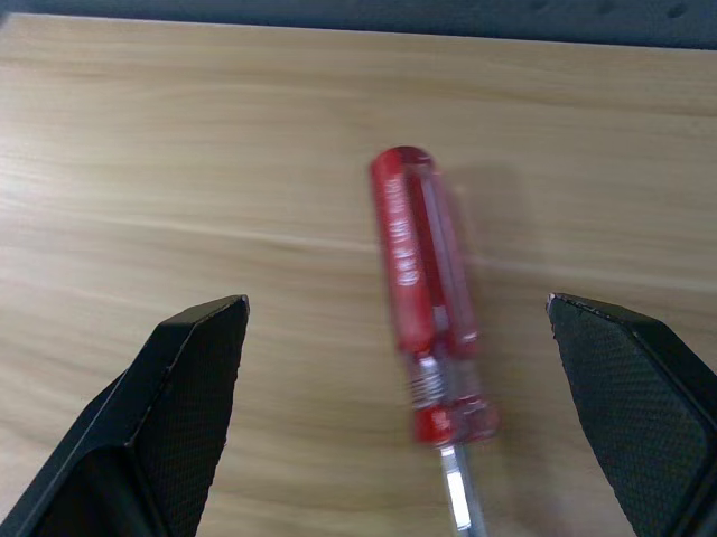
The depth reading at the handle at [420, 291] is 13.4 centimeters.
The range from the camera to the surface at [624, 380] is 7.4 centimeters.
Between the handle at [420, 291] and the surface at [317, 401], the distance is 4.5 centimeters.
